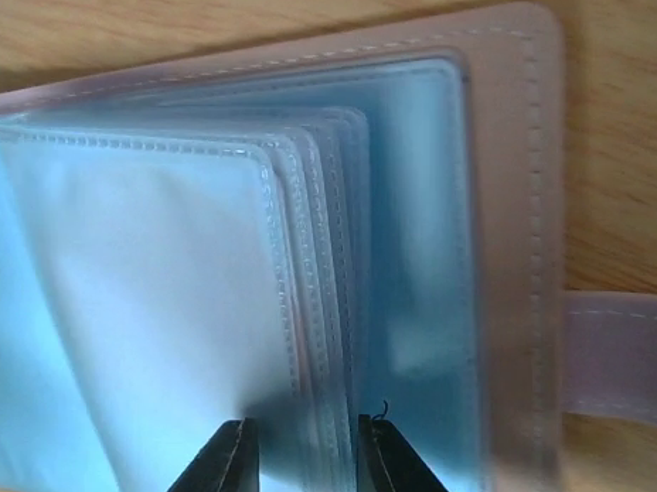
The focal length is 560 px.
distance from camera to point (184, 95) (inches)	4
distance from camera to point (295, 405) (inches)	3
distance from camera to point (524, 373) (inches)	4
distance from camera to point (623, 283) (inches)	3
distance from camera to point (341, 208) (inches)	3
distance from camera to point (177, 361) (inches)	4
